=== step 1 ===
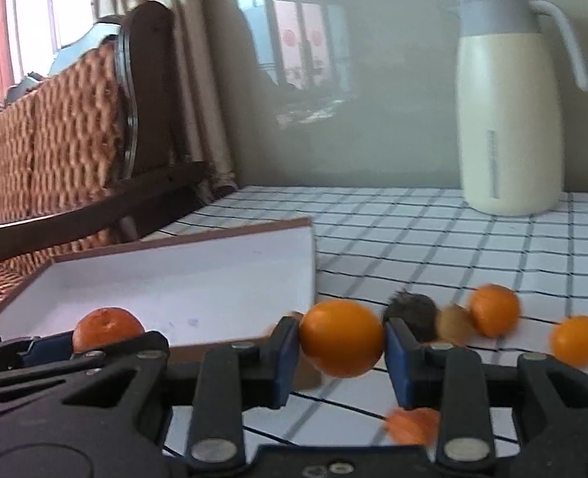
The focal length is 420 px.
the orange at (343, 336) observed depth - 125 millimetres
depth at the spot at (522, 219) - 452 millimetres
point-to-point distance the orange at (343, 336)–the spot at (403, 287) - 260 millimetres
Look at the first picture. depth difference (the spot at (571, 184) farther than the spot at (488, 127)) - 76 millimetres
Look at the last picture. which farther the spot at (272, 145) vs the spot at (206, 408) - the spot at (272, 145)
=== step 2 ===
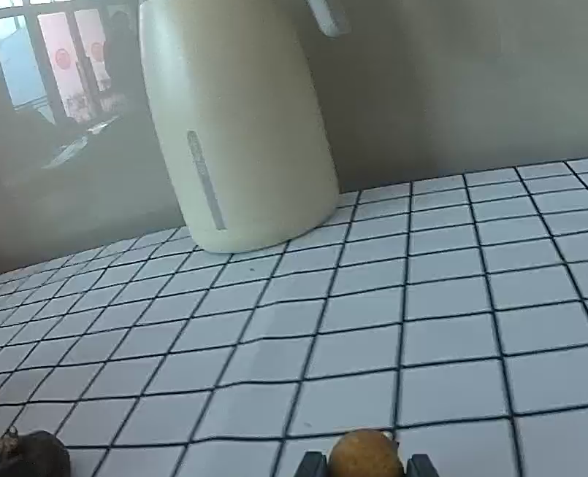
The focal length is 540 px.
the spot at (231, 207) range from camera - 411 millimetres
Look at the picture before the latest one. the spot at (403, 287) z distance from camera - 371 millimetres
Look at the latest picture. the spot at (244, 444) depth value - 221 millimetres
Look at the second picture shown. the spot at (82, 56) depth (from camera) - 544 millimetres
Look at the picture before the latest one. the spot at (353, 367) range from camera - 126 millimetres
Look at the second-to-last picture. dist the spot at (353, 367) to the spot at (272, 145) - 714 millimetres
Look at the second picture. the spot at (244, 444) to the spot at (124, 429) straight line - 75 millimetres
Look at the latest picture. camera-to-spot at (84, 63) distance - 547 millimetres
